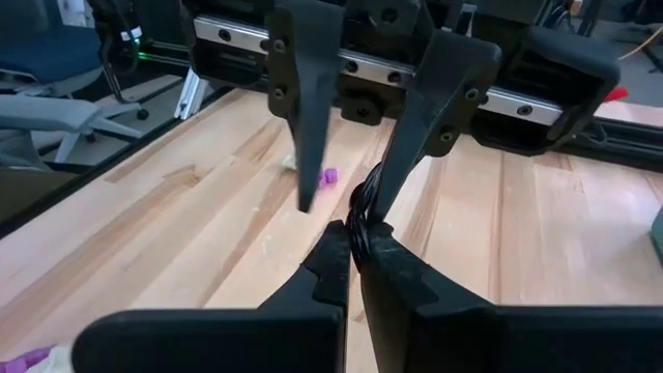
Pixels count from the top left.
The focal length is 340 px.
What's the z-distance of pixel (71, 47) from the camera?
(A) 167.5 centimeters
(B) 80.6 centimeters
A
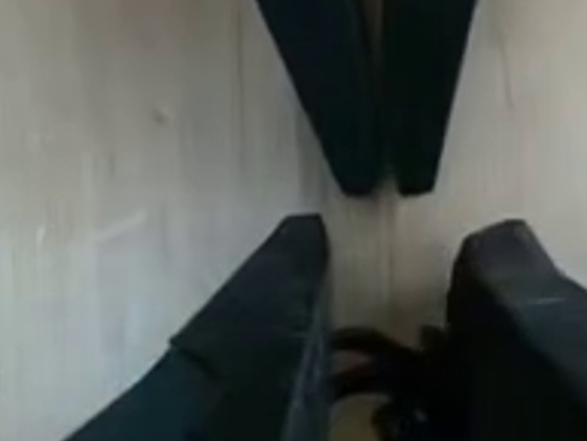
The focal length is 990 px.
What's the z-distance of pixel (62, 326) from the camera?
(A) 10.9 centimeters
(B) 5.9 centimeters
A
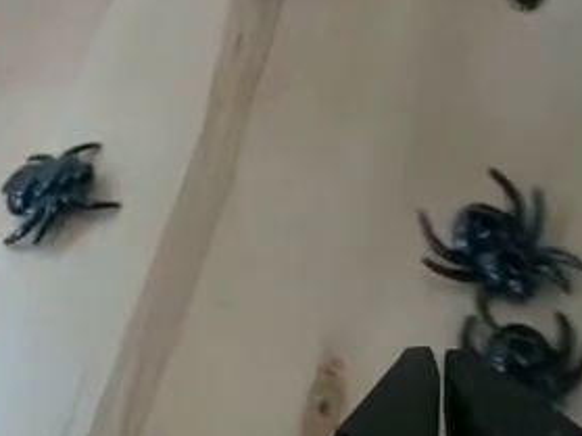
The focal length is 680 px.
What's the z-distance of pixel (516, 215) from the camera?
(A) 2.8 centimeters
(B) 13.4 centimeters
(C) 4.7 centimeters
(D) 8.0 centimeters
B
